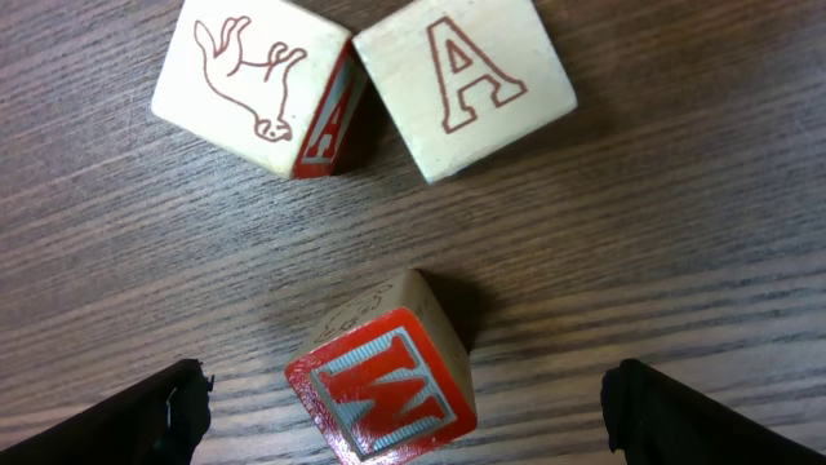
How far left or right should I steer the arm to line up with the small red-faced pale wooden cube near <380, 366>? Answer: 0.6 centimeters left
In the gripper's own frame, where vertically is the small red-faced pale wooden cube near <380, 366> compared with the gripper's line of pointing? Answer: 1.3 centimeters up
